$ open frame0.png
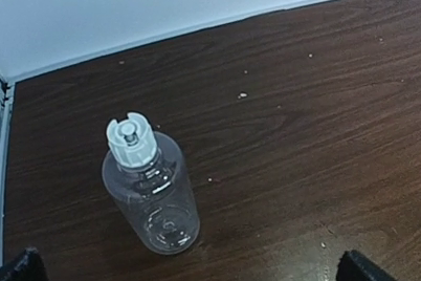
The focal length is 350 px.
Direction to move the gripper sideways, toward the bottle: left.
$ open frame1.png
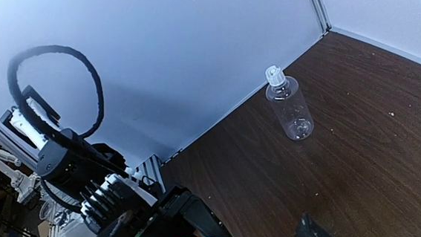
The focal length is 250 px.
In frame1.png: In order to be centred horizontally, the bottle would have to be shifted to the left.
